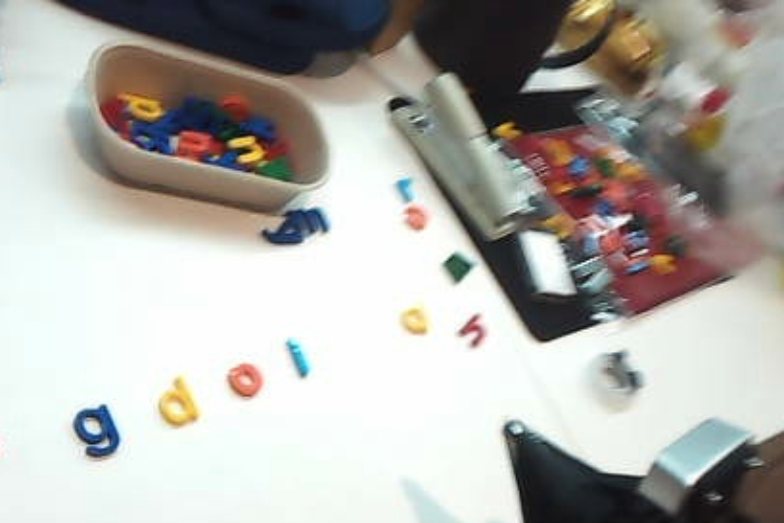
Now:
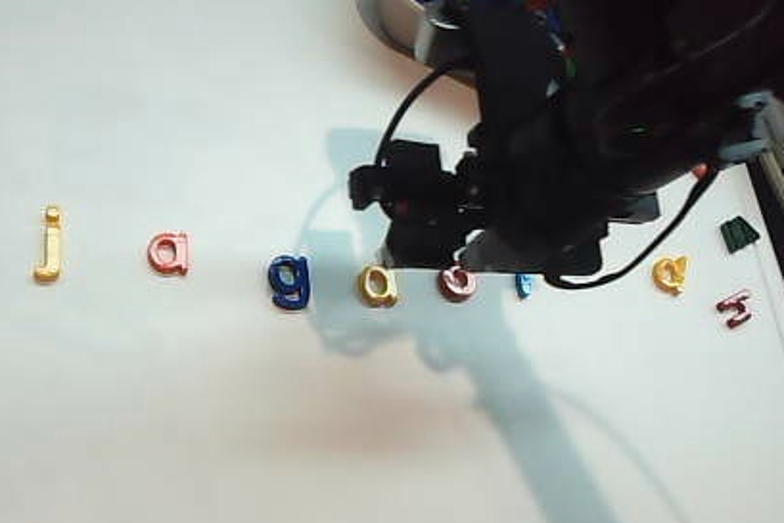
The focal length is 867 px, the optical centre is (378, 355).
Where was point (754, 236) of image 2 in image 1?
[470, 265]
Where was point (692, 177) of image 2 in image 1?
[410, 228]
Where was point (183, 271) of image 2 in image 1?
out of view
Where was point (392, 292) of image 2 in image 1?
[191, 408]
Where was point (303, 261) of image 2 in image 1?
[104, 408]
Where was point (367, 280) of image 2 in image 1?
[166, 405]
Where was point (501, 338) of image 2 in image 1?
[295, 418]
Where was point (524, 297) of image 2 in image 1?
[305, 374]
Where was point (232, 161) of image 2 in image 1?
[8, 334]
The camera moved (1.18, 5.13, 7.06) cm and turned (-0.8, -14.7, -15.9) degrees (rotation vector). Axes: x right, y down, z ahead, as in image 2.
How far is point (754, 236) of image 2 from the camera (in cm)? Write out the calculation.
In image 1: (470, 265)
Lens distortion: small
With the camera's turn undone = (470, 265) rotated by (0.8, 14.7, 15.9) degrees = (729, 309)
Disparity in y = 309 - 236 = 73 px
Pixels from centre = 309 - 355 = -46 px
Depth = (focal length * move down - pixels from centre * move ahead) / disparity = (867 * 5.13 - (-46) * 7.06) / 73 = (4447.71 - (-324.76)) / 73 = 4772.47 / 73 = 65.4 cm
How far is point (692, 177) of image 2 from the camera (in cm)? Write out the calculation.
In image 1: (410, 228)
Lens distortion: small
With the camera's turn undone = (410, 228) rotated by (0.8, 14.7, 15.9) degrees = (675, 255)
Disparity in y = 255 - 177 = 78 px
Pixels from centre = 255 - 355 = -100 px
Depth = (focal length * move down - pixels from centre * move ahead) / disparity = (867 * 5.13 - (-100) * 7.06) / 78 = (4447.71 - (-706)) / 78 = 5153.71 / 78 = 66.1 cm
